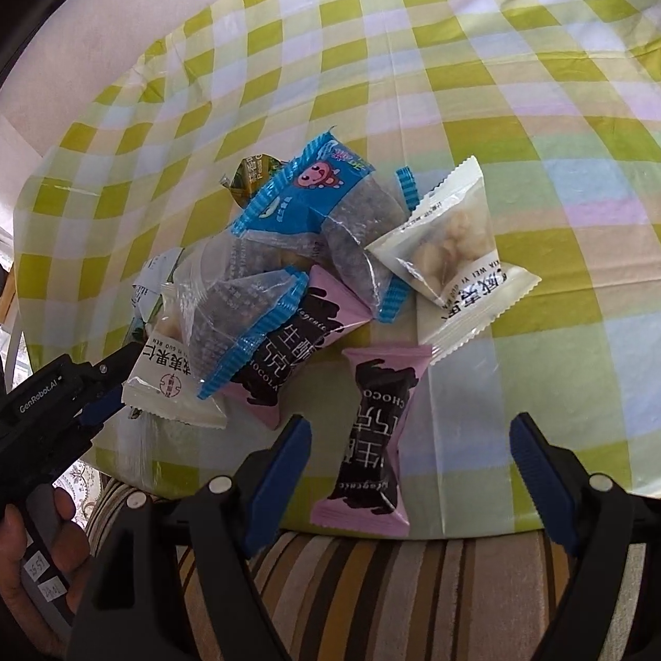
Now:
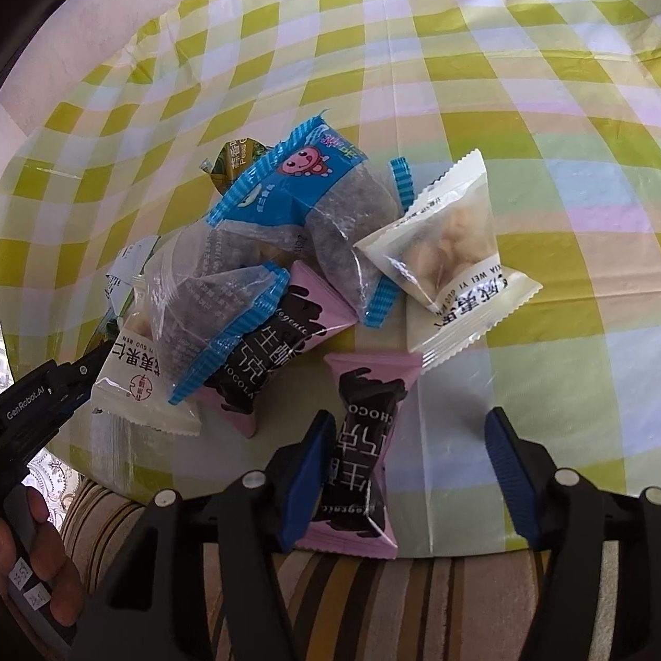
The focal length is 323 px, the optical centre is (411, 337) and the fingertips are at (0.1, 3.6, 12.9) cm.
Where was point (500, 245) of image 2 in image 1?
[499, 243]
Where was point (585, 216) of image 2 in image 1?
[582, 212]
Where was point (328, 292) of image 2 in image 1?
[344, 292]
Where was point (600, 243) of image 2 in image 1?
[597, 236]
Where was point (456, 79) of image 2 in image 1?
[456, 88]
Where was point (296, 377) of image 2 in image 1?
[318, 370]
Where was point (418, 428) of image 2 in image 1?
[430, 414]
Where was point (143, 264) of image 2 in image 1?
[169, 273]
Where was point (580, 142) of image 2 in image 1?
[576, 141]
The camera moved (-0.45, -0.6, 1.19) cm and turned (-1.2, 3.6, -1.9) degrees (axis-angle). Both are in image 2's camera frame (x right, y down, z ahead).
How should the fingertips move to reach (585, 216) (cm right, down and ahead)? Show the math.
In image 1: (582, 212)
Lens distortion: large, but it mostly cancels out here
Corrected for the turn = (582, 212) rotated by (1.2, -3.6, 1.9) degrees = (562, 213)
Parallax in x = 562 − 585 = -23 px
Pixels from centre = 562 − 411 = 151 px
Depth = (focal length × move right − pixels from centre × move ahead) / parallax = (323 × (-0.45) − 151 × 1.19) / (-23) = (-145.35 − 179.69) / (-23) = -325.04 / (-23) = 14.1 cm
Right of the camera ≈ 9.0 cm
Down from the camera ≈ -6.2 cm
From the fingertips = (right, down, depth) − fingertips = (9.0, -6.2, 14.1) − (0.1, 3.6, 12.9) = (8.9, -9.8, 1.2) cm
Between the fingers? no
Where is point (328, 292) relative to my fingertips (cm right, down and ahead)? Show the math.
In image 1: (344, 292)
Lens distortion: small
Corrected for the turn = (344, 292) rotated by (1.2, -3.6, 1.9) degrees = (324, 282)
Parallax in y = 282 − 292 = -10 px
Pixels from centre = 282 − 337 = -55 px
Depth = (focal length × move down − pixels from centre × move ahead) / parallax = (323 × (-0.6) − (-55) × 1.19) / (-10) = (-193.8 − (-65.45)) / (-10) = -128.35 / (-10) = 12.8 cm
Right of the camera = (x − centre x) × depth / focal length = (328 − 411) × 12.8 / 323 = -3.3 cm
Down from the camera = (y − centre y) × depth / focal length = (292 − 337) × 12.8 / 323 = -1.8 cm
From the fingertips = (right, down, depth) − fingertips = (-3.3, -1.8, 12.8) − (0.1, 3.6, 12.9) = (-3.4, -5.4, -0.1) cm
Between the fingers? no
